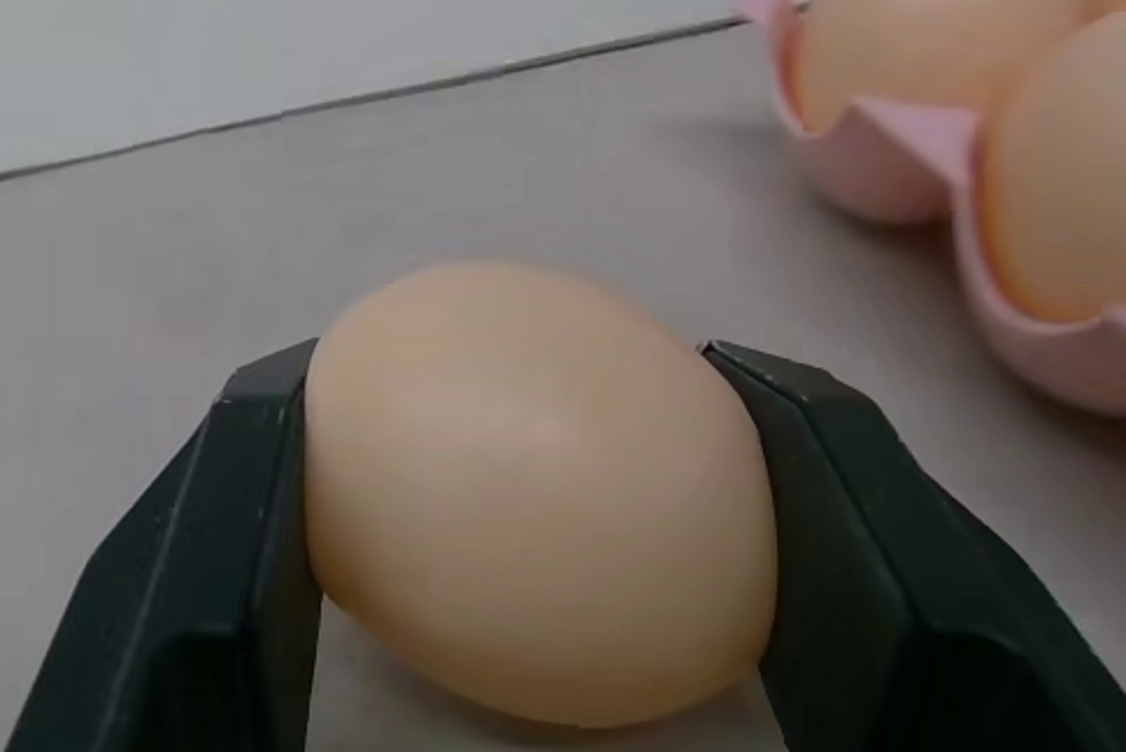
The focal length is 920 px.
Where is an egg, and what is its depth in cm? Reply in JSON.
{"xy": [540, 494], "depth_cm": 7.5}
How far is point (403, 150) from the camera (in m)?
0.172
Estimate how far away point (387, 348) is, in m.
0.083
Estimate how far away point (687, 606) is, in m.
0.075
